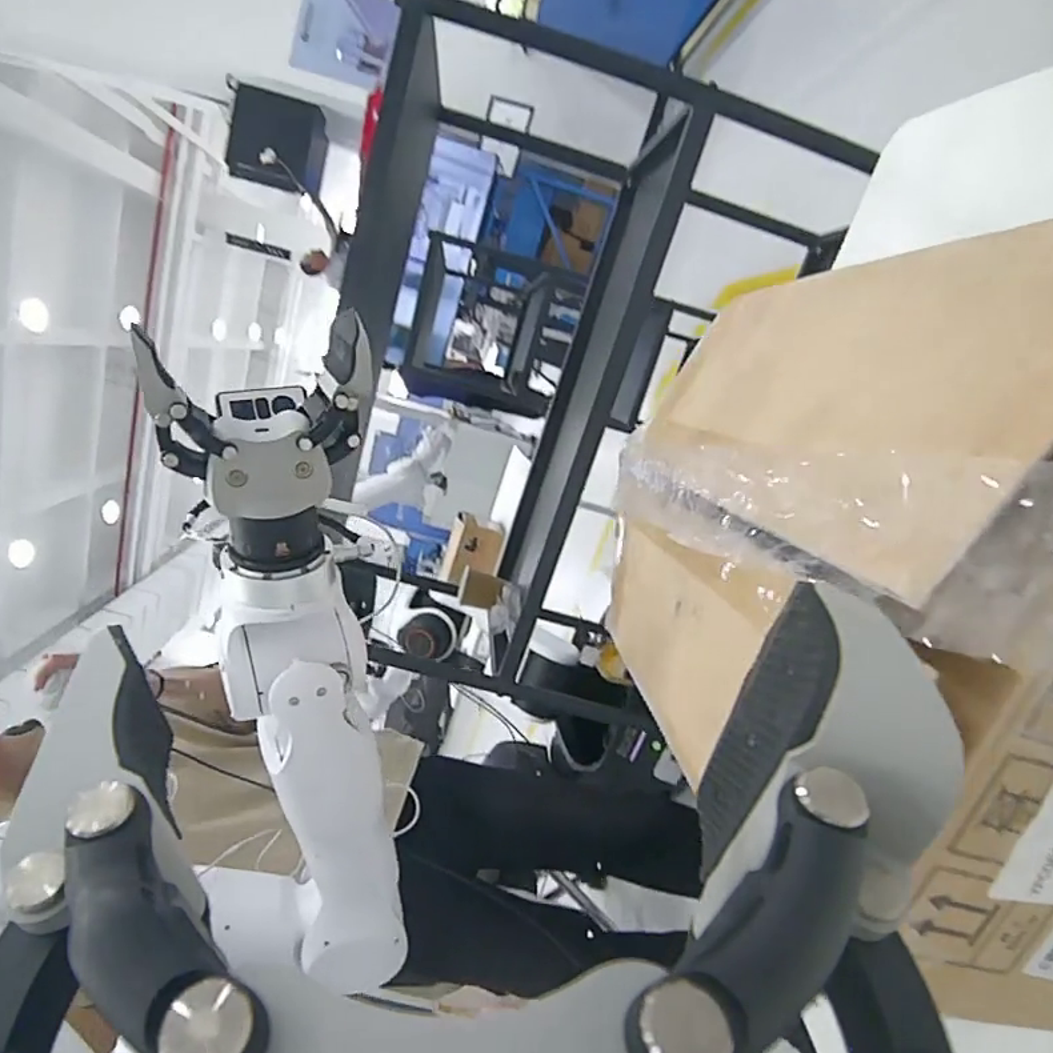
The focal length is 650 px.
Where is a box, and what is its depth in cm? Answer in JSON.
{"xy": [865, 428], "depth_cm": 23.2}
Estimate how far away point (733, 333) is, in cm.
39.0
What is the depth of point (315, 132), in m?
3.339
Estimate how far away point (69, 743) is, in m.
0.089
